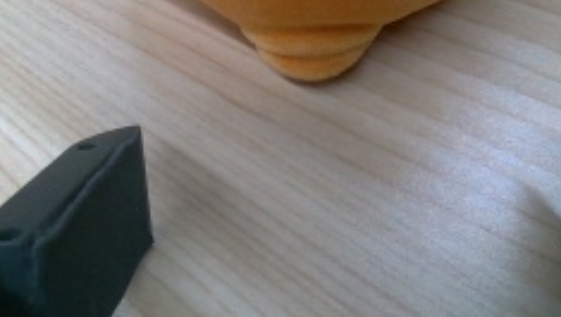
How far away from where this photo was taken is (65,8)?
0.133 metres

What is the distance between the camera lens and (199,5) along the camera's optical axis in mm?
131

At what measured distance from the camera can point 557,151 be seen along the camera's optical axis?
0.356ft

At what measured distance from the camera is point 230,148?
0.114 m

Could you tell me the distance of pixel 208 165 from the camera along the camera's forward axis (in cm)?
11.3

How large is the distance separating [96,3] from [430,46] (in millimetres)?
85

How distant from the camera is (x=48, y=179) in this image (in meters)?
0.072

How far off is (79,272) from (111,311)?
12 millimetres

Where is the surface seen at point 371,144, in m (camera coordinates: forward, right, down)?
(0.112, 0.020, -0.003)

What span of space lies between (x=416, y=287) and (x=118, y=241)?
0.181ft

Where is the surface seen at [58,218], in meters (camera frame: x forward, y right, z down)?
(0.064, -0.026, 0.007)

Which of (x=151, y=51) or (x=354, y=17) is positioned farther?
(x=151, y=51)

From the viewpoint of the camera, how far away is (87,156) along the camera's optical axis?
0.078 meters

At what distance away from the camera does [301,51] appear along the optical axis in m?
0.105

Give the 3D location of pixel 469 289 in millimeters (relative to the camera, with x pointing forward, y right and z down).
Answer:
(99, 36, 25)

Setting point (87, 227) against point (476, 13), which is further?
point (476, 13)

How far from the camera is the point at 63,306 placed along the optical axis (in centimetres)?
6.5

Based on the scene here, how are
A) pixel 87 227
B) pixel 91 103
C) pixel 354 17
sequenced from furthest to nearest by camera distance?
pixel 91 103 → pixel 354 17 → pixel 87 227

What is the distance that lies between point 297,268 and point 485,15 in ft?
0.253

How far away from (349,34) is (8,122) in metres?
0.079

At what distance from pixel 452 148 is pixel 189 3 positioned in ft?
0.242

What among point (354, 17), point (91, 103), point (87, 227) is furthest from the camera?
point (91, 103)

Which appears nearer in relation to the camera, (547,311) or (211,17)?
(547,311)
